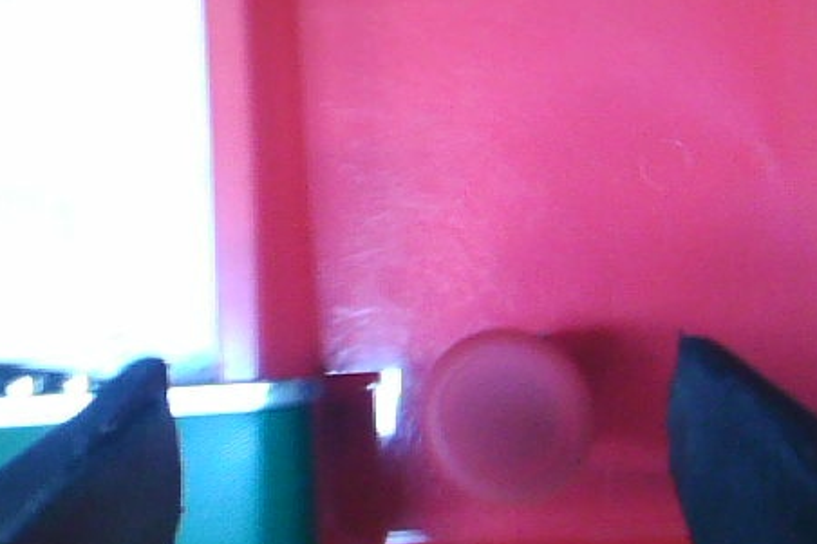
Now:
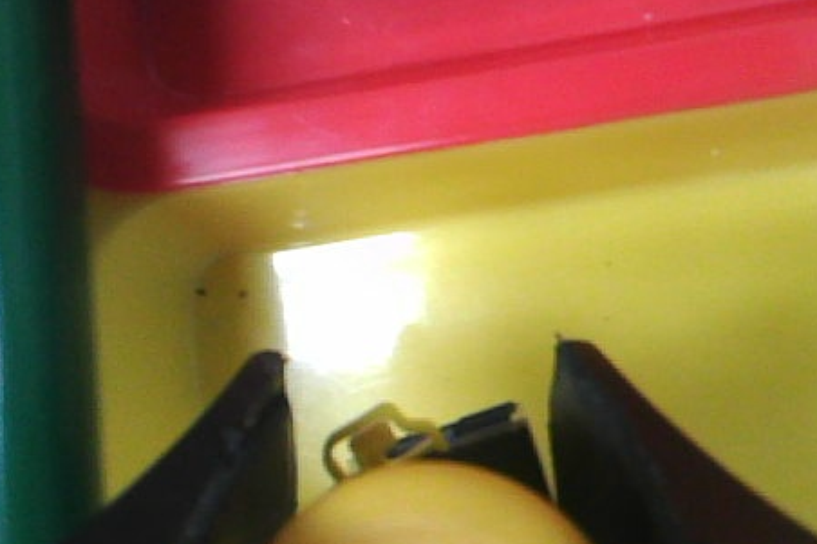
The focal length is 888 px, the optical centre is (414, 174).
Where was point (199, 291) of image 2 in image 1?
out of view
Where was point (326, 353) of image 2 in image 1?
out of view
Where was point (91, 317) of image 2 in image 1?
out of view
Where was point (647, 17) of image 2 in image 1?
out of view
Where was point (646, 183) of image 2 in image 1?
out of view
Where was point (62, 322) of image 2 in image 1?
out of view
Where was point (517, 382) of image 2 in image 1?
out of view
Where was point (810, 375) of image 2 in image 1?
out of view
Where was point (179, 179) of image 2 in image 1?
out of view
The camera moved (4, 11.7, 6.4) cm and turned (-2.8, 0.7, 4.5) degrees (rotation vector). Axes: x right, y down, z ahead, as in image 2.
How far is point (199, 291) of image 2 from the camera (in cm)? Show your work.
In image 1: out of view, so can't triangulate
Depth by eye ≈ 19.0 cm
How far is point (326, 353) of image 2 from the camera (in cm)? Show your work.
In image 1: out of view, so can't triangulate
Depth by eye ≈ 18.9 cm
